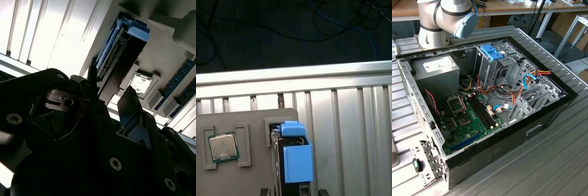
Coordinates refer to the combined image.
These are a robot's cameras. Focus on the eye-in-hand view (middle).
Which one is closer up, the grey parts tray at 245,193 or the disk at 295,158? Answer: disk
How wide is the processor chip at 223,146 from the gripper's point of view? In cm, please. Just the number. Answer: 3.7
